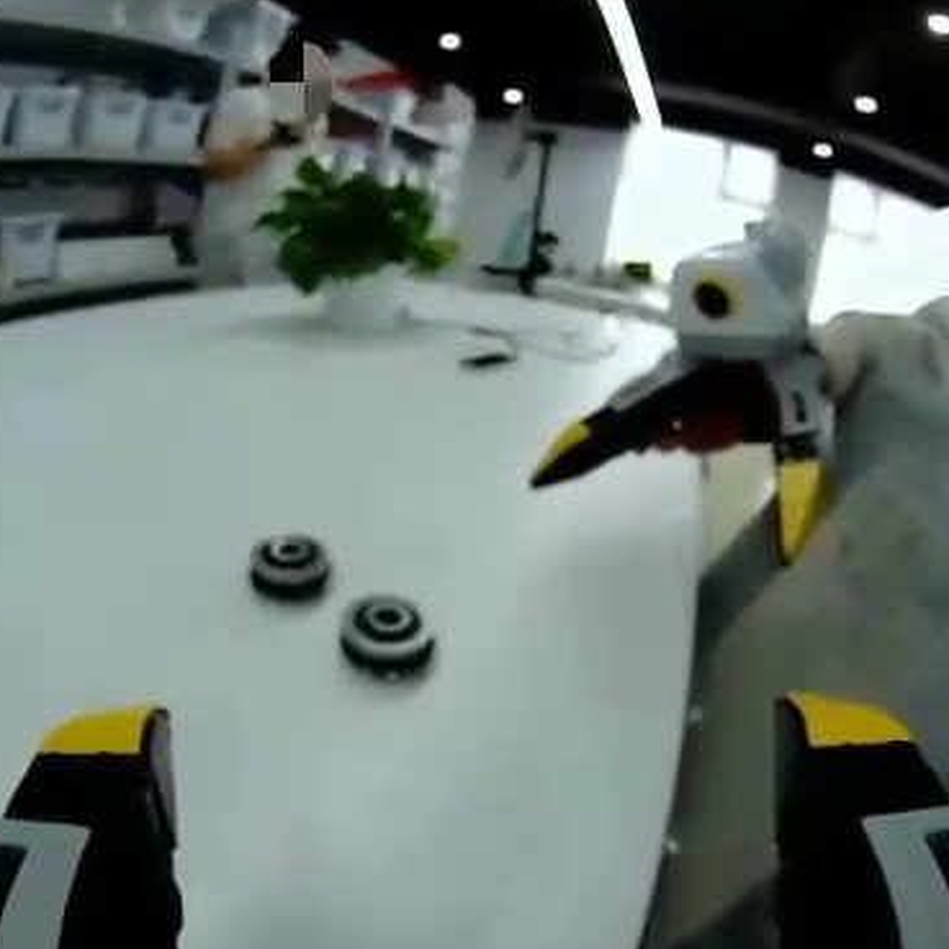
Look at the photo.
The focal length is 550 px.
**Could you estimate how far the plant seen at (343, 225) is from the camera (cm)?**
83.0

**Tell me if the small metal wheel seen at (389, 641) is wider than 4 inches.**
No.

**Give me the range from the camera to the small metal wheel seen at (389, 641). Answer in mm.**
226

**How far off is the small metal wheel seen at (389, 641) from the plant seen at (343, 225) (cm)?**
77.9

